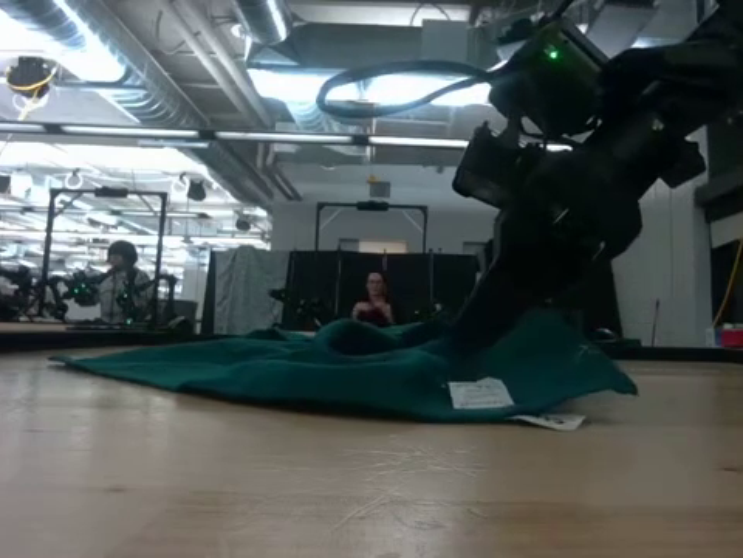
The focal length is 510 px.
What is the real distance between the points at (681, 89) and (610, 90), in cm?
4.5
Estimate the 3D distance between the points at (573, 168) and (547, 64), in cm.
12.3
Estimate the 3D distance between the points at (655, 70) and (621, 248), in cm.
15.5
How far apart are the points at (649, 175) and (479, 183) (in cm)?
11.3
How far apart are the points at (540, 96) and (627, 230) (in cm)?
14.2
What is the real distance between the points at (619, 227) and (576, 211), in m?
0.022
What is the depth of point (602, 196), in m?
0.250
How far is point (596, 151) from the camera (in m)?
0.333
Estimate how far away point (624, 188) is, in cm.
32.8
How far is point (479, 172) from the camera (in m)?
0.336
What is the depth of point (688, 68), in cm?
32.9
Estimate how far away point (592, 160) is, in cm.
33.0
